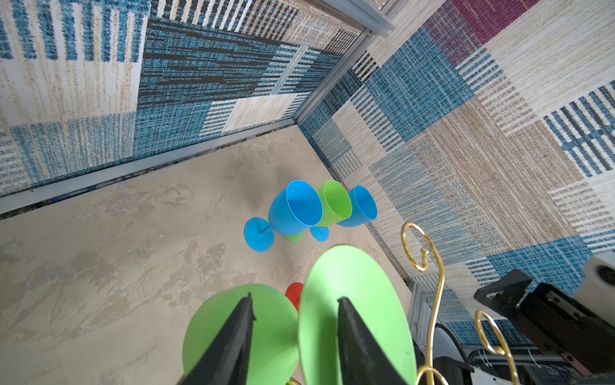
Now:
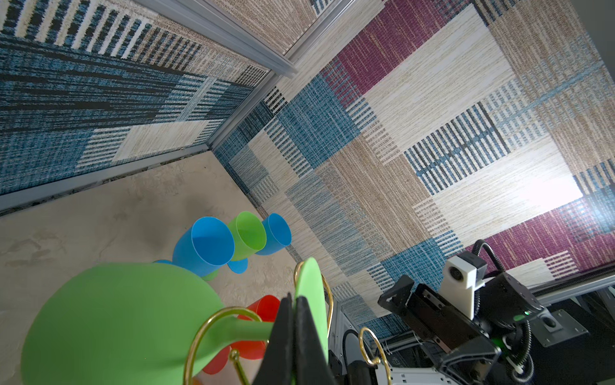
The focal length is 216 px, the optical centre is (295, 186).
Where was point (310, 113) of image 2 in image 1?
[406, 76]
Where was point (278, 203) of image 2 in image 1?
[360, 179]
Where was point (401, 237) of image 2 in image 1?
[524, 229]
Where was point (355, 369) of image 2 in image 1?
[444, 365]
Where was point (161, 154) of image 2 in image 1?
[256, 127]
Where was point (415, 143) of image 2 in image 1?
[566, 104]
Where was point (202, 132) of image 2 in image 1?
[290, 106]
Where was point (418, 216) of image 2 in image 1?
[557, 205]
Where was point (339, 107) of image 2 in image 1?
[446, 65]
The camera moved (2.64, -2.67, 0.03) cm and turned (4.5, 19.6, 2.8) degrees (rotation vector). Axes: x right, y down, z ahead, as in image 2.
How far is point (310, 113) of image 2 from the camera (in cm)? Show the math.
Match in image 1: (406, 76)
Lens distortion: small, but non-square pixels can throw off triangulation
Depth: about 69.6 cm
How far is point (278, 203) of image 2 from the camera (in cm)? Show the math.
Match in image 1: (360, 179)
Lens distortion: small
Without the rotation = (360, 179) rotated by (-4.5, -19.6, -2.8) degrees = (284, 195)
Parallax in y = 195 - 203 = -8 px, too small to triangulate
Depth: about 83.1 cm
